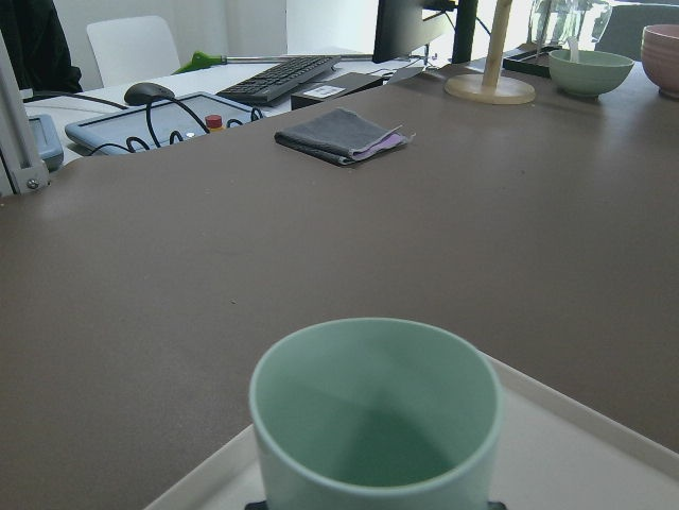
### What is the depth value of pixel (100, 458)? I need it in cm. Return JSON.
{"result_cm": 24.1}

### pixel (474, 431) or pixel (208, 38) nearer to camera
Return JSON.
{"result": "pixel (474, 431)"}

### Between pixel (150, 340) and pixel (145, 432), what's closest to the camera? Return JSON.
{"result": "pixel (145, 432)"}

